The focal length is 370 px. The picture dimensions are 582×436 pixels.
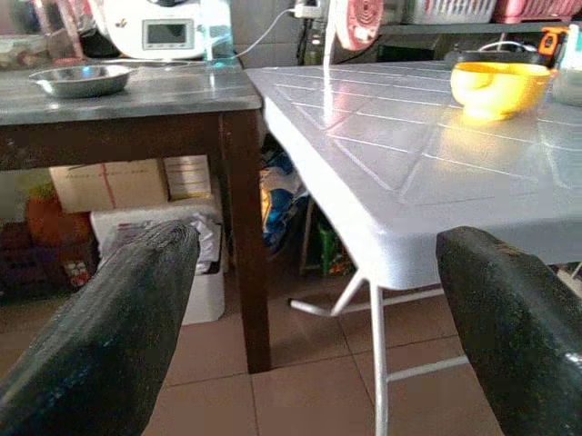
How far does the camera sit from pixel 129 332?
2.48 inches

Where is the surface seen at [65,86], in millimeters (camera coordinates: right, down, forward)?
(-356, -195, 569)

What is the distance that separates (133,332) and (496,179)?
0.29 meters

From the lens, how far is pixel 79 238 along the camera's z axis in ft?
3.87

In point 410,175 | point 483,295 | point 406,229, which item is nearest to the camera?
point 483,295

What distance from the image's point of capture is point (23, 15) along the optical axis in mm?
1005

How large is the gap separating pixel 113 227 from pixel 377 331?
2.706 feet

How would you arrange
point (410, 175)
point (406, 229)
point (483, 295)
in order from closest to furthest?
point (483, 295) < point (406, 229) < point (410, 175)

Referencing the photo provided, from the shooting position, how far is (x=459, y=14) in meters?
0.93

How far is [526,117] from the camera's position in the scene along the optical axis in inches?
18.10

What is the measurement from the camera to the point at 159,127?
0.60 metres

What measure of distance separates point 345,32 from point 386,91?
29.0 cm

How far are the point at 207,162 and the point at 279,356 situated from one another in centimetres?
62.2

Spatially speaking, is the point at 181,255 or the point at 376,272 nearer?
the point at 181,255

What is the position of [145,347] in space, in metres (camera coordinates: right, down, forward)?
(-0.028, 0.025, 0.068)

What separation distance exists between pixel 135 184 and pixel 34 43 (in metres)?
0.42

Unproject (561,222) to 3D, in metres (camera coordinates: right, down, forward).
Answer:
(0.175, 0.007, 0.239)

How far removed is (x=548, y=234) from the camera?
241 mm

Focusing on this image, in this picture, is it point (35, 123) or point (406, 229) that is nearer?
point (406, 229)

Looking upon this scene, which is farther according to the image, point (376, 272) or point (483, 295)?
point (376, 272)

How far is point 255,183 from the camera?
2.247 feet

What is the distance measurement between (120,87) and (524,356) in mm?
693

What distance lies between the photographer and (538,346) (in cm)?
6.1
